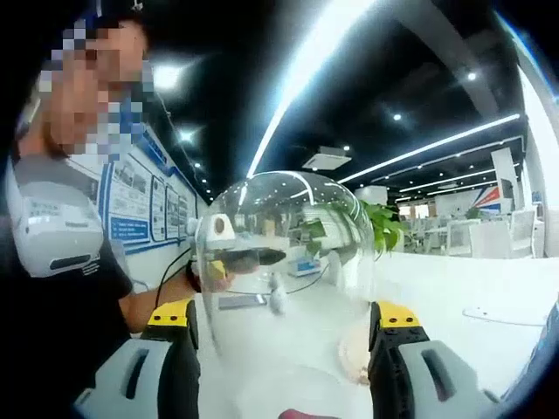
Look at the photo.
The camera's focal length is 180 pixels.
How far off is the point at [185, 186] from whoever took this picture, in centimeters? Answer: 454.1
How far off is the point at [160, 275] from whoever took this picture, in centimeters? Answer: 236.0
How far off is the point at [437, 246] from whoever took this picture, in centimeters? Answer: 309.1
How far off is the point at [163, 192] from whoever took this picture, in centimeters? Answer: 288.3
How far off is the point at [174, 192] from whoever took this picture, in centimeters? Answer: 356.3
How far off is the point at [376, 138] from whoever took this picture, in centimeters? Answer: 316.4
